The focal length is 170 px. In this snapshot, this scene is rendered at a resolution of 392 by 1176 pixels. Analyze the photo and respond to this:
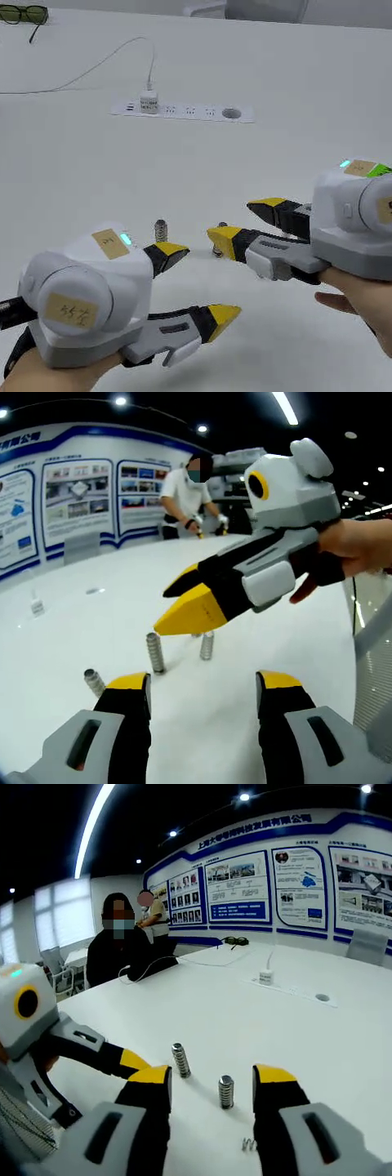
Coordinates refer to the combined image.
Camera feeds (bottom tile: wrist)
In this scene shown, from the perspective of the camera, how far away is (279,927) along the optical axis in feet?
6.553

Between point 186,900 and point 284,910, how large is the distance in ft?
6.489

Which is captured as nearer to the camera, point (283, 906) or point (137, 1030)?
point (137, 1030)

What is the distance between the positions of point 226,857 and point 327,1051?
9.275 feet

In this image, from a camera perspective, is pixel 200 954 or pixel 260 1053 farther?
pixel 200 954

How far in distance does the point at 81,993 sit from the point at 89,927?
4096 mm

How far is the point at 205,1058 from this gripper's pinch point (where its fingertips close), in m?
0.134

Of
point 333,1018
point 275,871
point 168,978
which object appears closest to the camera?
point 333,1018

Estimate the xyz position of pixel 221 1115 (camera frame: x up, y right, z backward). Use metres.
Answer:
(-0.156, 0.025, -0.152)

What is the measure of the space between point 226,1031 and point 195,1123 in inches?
7.06

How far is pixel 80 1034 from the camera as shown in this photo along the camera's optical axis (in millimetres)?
141

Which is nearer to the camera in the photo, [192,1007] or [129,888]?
[192,1007]

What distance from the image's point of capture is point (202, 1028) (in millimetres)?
319

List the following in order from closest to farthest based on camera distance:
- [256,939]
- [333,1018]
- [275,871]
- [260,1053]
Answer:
[260,1053]
[333,1018]
[275,871]
[256,939]

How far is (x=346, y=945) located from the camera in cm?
136.4

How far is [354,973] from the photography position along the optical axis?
0.468m

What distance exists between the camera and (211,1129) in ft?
0.442

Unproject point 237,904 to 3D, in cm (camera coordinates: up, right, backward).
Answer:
(114.6, 61.1, -236.1)

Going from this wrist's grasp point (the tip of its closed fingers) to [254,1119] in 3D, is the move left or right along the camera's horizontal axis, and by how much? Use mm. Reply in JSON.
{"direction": "right", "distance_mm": 45}

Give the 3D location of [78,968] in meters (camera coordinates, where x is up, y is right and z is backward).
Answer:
(0.162, -1.610, -1.934)

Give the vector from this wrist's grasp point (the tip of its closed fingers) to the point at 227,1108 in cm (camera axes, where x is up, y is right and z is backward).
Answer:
(-8.6, 1.7, -3.7)

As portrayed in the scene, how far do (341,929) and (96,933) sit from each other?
4929mm

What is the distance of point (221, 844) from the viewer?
6.949 ft

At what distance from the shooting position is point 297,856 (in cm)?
140.5

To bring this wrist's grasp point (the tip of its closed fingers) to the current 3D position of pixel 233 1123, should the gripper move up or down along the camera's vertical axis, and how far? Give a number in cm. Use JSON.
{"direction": "down", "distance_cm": 9.3}

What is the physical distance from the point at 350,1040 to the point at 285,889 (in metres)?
2.137

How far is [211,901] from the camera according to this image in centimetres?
272.8
